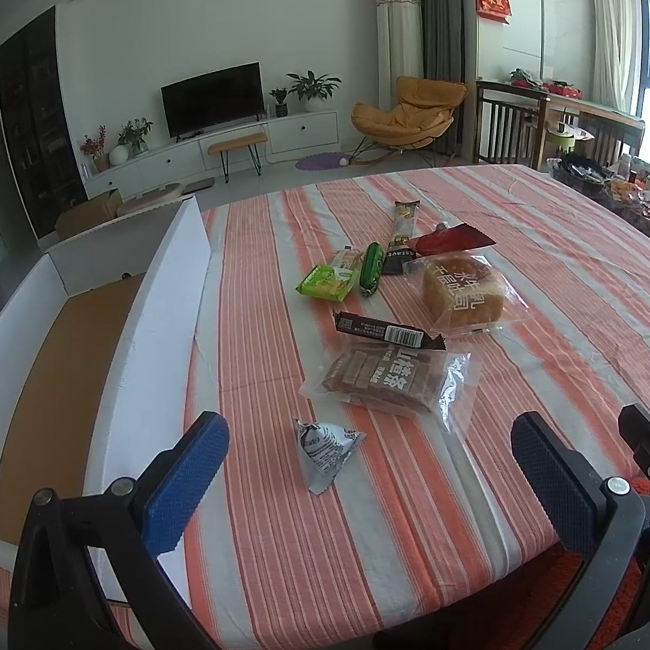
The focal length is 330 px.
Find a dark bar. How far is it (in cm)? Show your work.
Location: (388, 331)
Edges: (334, 320), (444, 344)
Size in pixels = √((444 − 334)² + (344 − 320)²) = 113 px
True size ≈ 10.4 cm
Depth = focal length × true size / size in pixels = 330 × 10.4 / 113 = 30.4 cm
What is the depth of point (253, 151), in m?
2.415
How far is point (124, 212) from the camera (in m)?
2.043
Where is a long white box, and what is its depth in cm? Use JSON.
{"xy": [163, 325], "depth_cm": 26.1}
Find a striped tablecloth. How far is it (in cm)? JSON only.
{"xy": [581, 292], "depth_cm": 37.9}
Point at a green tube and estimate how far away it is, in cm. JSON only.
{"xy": [372, 267], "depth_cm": 39.5}
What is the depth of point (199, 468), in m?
0.084
